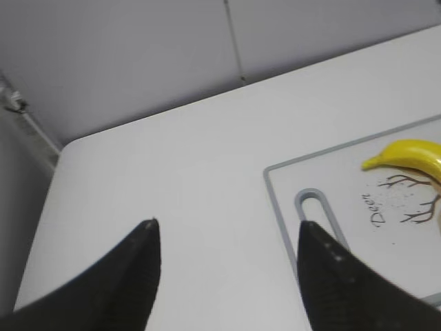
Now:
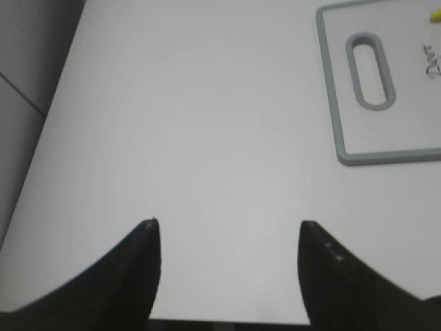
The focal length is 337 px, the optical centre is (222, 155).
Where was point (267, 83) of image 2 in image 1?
[231, 250]
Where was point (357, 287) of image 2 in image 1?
on the gripper
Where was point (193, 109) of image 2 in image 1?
[164, 291]
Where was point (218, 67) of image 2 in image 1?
[182, 239]
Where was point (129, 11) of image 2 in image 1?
[93, 190]
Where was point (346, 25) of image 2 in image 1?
[291, 182]
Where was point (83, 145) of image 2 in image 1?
out of view
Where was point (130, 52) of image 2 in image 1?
[97, 233]
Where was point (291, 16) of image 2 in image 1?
[242, 177]
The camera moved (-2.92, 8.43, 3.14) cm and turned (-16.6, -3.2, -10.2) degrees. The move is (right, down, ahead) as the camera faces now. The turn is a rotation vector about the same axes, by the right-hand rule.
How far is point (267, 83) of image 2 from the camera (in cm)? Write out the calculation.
Match in image 1: (231, 250)
Lens distortion: small
Without the rotation = (231, 250) rotated by (16.6, 3.2, 10.2) degrees = (241, 152)
Parallax in y = 152 - 83 = 69 px
Pixels from centre = 152 - 155 = -3 px
Depth = (focal length * move down - pixels from centre * move ahead) / parallax = (337 * 8.43 - (-3) * 3.14) / 69 = (2840.91 - (-9.42)) / 69 = 2850.33 / 69 = 41.3 cm
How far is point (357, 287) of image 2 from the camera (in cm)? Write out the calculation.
Match in image 1: it moves with the camera, so can't triangulate
Estimated depth: about 7.7 cm
